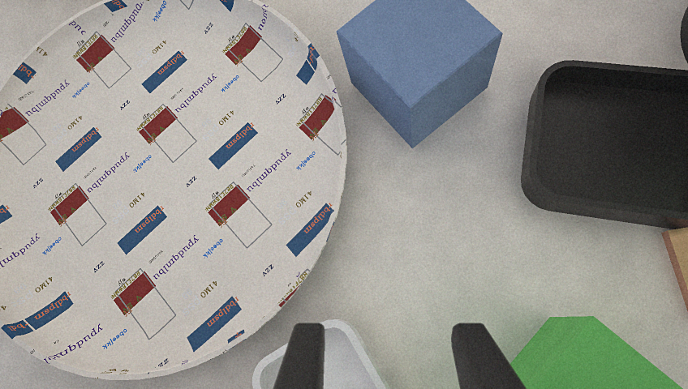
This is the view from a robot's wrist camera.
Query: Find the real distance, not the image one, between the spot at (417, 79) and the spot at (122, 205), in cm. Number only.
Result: 13.7
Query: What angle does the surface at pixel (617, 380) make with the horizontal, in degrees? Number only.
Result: 0
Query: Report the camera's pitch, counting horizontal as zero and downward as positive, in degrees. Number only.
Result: 73
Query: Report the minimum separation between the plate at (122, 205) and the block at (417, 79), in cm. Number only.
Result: 0.8
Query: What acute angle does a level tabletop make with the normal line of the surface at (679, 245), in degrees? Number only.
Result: 90
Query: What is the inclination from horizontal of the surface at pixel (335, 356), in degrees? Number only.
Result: 0
